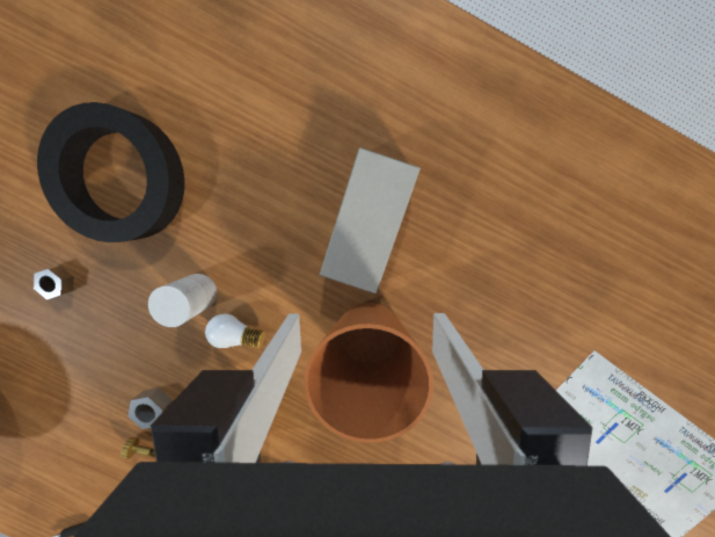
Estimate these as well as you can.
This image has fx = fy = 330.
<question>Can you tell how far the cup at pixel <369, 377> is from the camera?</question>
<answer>29.6 cm or so.</answer>
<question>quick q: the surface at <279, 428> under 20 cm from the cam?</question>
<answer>Nope</answer>
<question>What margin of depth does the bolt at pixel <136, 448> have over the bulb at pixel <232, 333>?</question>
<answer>4.5 cm, approximately.</answer>
